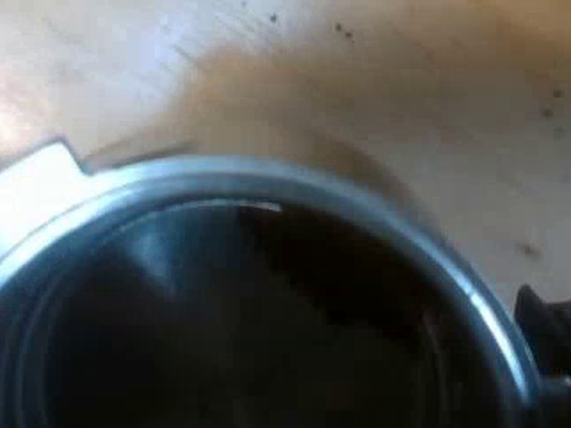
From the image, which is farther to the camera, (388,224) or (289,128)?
(289,128)

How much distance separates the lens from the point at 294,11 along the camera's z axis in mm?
146

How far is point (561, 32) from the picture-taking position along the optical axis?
0.470 ft

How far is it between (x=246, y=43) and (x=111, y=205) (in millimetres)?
57

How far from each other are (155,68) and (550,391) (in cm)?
7.4

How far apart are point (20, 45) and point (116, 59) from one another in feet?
0.045

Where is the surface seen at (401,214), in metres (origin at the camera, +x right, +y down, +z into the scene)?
(0.010, 0.000, 0.099)

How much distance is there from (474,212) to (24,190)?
7.4cm

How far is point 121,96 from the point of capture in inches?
5.94

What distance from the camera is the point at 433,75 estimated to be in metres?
0.146

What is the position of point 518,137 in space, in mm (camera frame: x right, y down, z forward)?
(31, -10, 148)

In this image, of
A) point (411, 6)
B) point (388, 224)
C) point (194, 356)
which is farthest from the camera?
point (411, 6)

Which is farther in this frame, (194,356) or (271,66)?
(271,66)

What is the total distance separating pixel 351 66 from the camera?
0.482 feet

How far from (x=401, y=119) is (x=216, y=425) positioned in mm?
51

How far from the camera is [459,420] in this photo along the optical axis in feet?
0.377

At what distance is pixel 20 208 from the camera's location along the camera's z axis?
0.095 meters

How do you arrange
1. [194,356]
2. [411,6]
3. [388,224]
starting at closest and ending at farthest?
1. [388,224]
2. [194,356]
3. [411,6]

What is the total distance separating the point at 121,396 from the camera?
0.119 meters

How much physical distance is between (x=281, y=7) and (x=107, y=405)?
0.059 metres

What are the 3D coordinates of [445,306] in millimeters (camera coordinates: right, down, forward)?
(15, 9, 102)

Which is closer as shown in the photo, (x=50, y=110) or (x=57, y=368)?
(x=57, y=368)

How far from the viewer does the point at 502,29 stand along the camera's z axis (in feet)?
0.472
